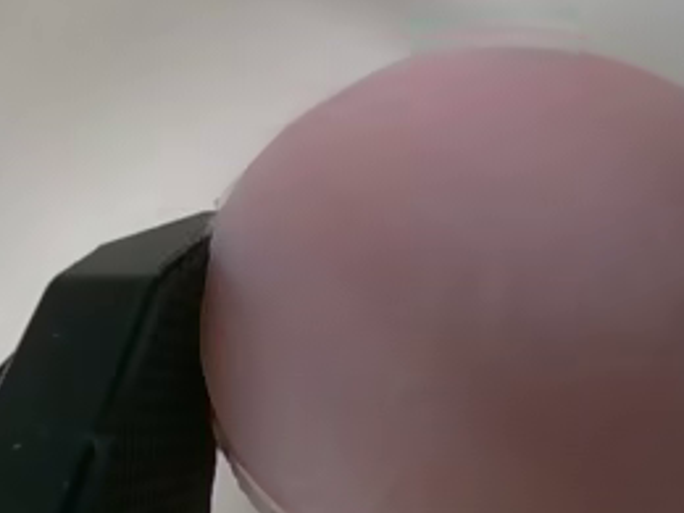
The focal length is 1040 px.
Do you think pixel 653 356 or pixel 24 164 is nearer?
pixel 653 356

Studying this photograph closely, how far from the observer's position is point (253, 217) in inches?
3.53

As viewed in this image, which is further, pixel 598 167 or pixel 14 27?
pixel 14 27

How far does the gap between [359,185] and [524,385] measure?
23 mm

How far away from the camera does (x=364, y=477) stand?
0.076 metres

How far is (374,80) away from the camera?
0.097 meters

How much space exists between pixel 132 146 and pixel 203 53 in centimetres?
1.8

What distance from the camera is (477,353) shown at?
7.8 cm

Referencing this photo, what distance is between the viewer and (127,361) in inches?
2.85

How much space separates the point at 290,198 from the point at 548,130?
2.3 cm

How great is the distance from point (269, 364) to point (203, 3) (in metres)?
0.093

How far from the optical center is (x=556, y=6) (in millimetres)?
149

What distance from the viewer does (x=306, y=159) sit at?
9.2 centimetres

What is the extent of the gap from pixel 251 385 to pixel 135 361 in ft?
0.039

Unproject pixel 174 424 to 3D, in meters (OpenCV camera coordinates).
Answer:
(-0.012, 0.012, 0.080)

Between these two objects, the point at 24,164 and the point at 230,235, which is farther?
the point at 24,164

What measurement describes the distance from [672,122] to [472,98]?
0.71 inches

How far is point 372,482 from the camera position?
7.6 cm

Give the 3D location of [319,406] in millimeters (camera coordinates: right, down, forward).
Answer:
(-2, 11, 79)

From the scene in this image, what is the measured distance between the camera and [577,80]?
0.093 metres

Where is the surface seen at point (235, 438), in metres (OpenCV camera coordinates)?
(-0.008, 0.014, 0.082)
